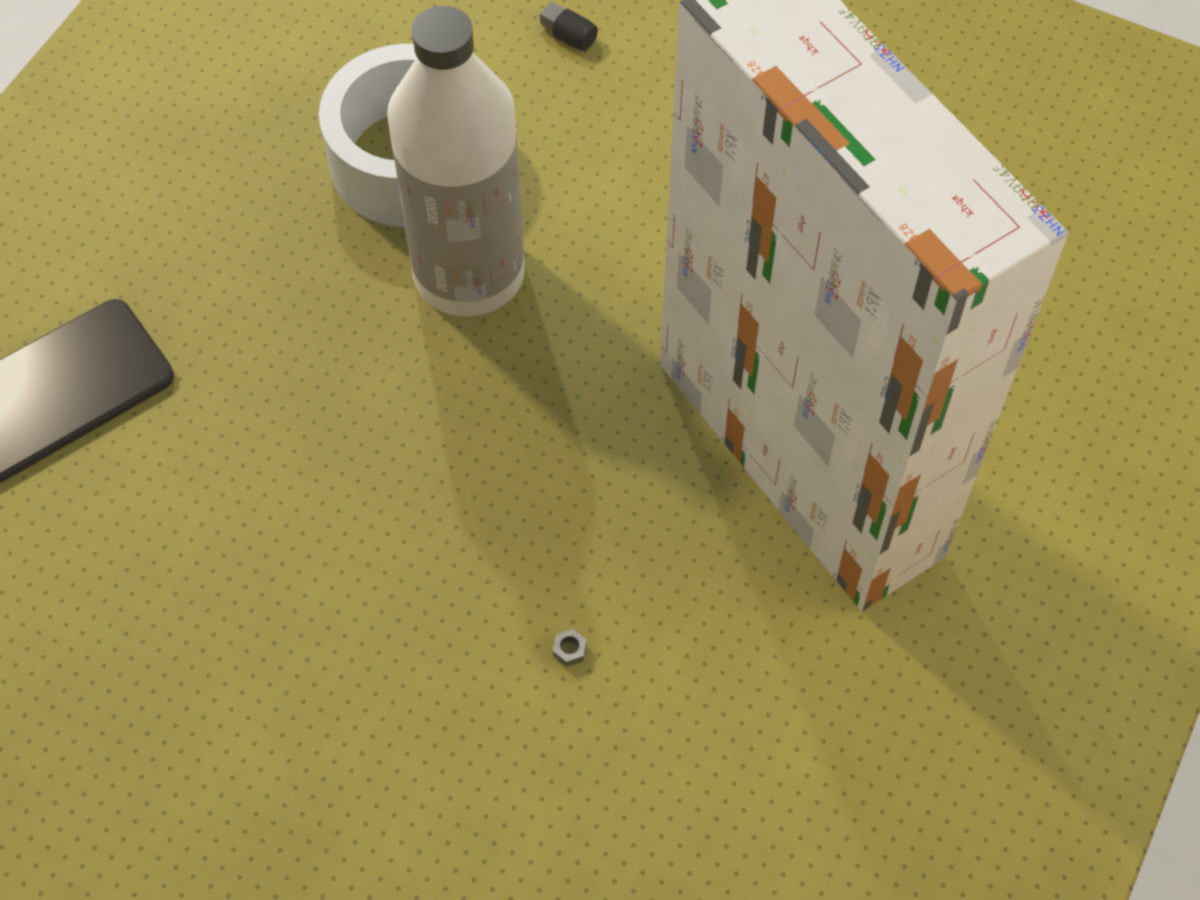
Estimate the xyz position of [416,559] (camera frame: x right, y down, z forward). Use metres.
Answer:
(-0.099, 0.059, 0.991)

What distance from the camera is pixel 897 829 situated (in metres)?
0.919

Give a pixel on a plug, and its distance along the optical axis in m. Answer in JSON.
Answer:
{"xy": [569, 26], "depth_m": 1.152}

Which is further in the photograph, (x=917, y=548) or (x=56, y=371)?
(x=56, y=371)

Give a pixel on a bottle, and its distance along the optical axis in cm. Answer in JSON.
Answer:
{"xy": [457, 170], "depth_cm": 94.7}

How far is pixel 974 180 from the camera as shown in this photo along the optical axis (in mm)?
742

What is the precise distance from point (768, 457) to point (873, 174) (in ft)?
0.856

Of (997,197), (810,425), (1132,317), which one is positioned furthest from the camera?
(1132,317)

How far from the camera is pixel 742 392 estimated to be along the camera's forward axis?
961mm

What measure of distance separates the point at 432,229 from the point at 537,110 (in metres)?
0.178

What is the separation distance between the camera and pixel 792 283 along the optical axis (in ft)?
2.748

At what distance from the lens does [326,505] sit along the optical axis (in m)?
1.007

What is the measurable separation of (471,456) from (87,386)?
22.1 cm

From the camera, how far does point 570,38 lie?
1.154 m

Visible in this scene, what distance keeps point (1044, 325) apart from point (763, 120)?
348 mm

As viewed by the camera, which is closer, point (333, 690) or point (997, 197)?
point (997, 197)

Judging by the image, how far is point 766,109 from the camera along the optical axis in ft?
2.529

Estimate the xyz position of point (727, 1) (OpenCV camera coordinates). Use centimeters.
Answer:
(5.5, -19.3, 78.9)

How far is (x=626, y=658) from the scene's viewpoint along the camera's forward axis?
3.161 feet
